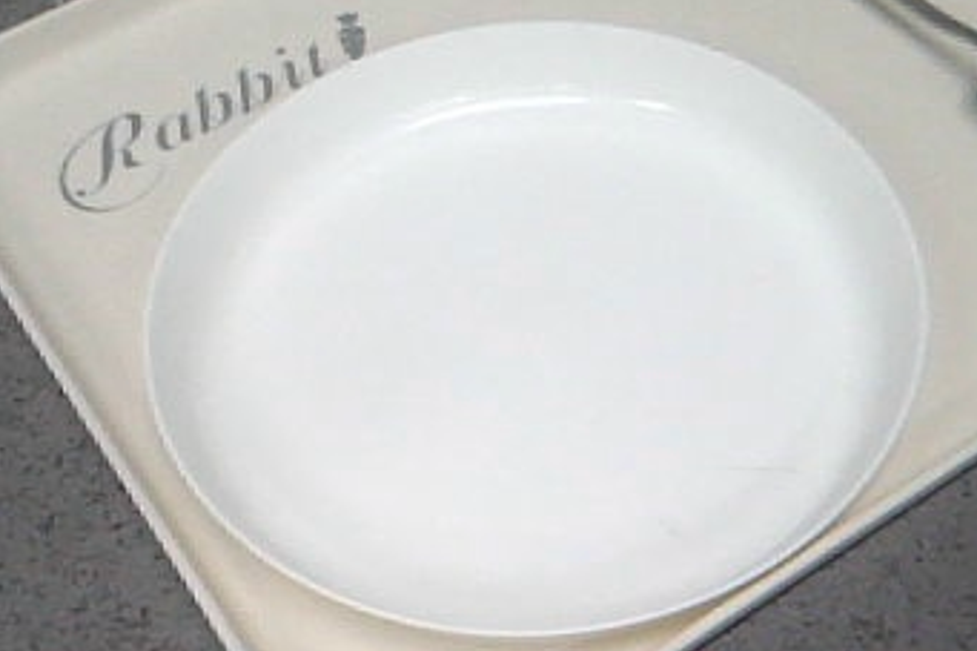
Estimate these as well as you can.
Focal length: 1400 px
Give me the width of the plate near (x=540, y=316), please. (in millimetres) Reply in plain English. For the plate near (x=540, y=316), the width is 183 millimetres.
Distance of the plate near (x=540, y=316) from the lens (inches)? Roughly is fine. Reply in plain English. The plate near (x=540, y=316) lies at roughly 14 inches from the camera.
